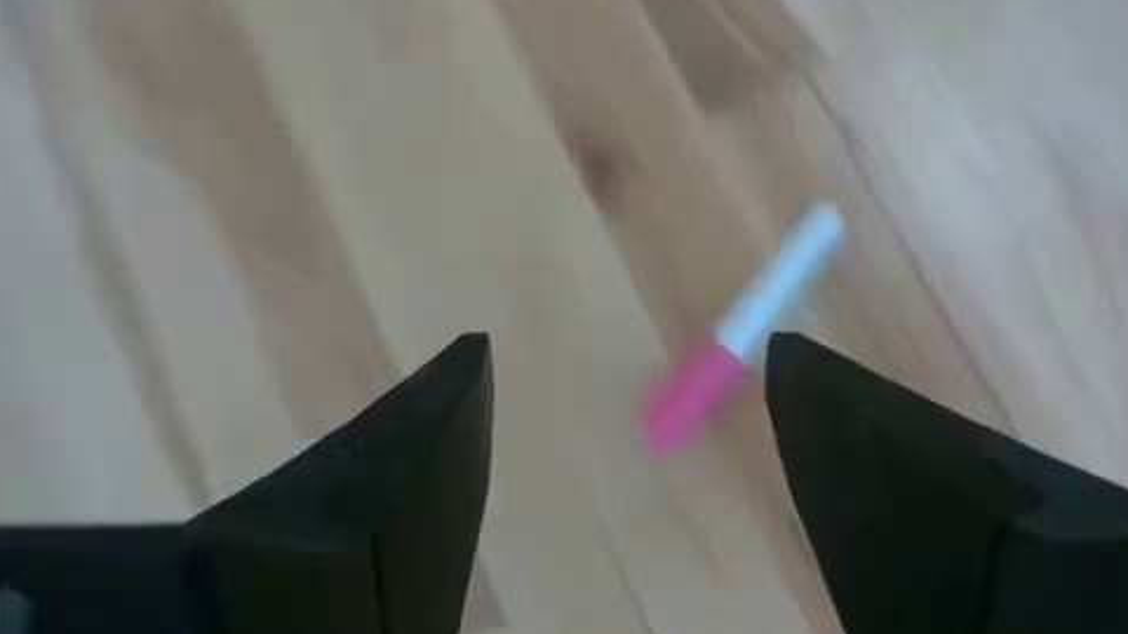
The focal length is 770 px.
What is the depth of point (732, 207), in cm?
23.6
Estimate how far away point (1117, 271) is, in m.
0.206
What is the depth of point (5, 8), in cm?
32.8
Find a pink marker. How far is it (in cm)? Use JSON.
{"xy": [708, 379], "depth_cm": 23.2}
